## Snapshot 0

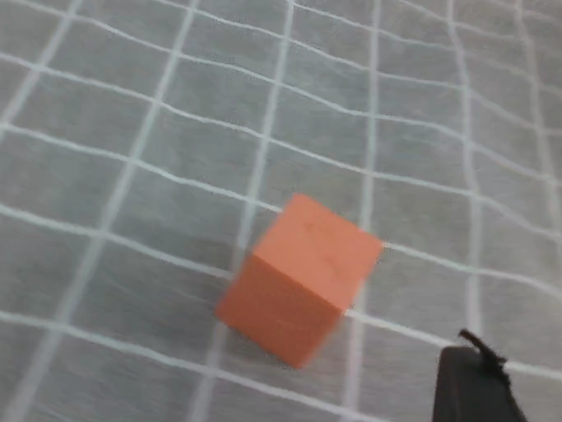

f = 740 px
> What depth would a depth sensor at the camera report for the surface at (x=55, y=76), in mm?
About 292 mm.
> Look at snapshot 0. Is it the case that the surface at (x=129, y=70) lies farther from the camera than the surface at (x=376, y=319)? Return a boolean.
True
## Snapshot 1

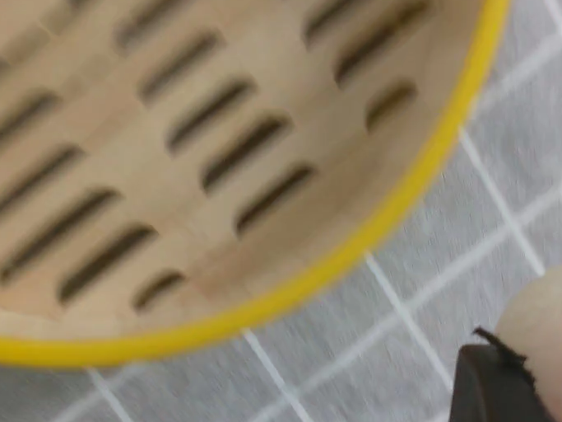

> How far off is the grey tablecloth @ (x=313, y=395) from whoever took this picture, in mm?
About 260 mm.
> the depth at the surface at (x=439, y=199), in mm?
About 264 mm.
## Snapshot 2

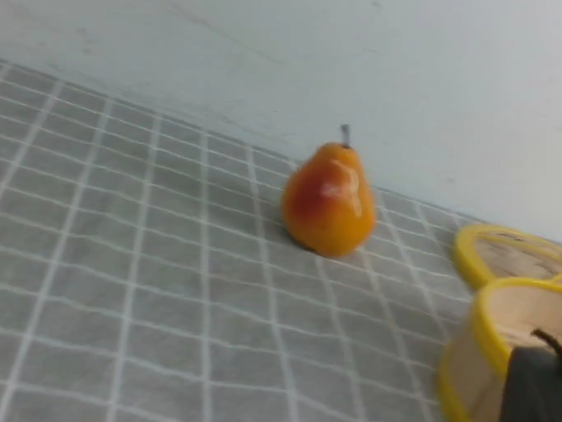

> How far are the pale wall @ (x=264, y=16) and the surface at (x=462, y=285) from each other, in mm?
About 288 mm.
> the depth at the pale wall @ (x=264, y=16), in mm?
About 649 mm.
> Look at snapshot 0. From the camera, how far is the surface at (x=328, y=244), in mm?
About 228 mm.
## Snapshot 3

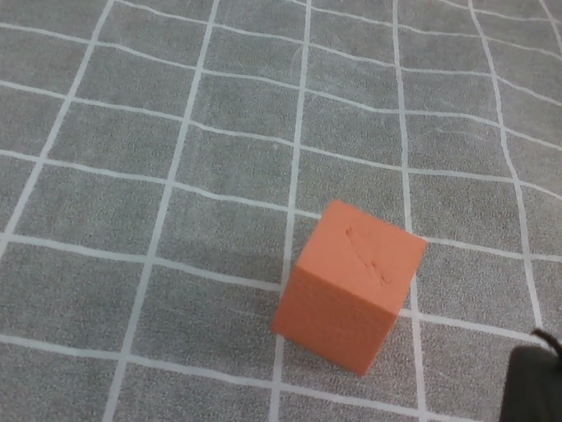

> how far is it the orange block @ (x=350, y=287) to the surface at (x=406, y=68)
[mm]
About 185 mm.
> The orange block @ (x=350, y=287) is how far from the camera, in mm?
About 217 mm.
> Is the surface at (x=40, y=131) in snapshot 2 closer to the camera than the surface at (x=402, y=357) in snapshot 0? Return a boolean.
False
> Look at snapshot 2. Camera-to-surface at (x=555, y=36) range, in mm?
About 699 mm.
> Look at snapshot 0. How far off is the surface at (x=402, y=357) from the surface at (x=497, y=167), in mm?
About 133 mm.
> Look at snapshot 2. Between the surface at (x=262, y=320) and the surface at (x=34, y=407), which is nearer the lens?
The surface at (x=34, y=407).
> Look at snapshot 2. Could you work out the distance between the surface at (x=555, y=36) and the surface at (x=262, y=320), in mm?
About 423 mm.
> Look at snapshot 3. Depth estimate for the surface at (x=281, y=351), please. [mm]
About 236 mm.
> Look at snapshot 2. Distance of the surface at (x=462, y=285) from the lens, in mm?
About 633 mm.
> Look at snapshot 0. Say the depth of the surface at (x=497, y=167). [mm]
About 351 mm.
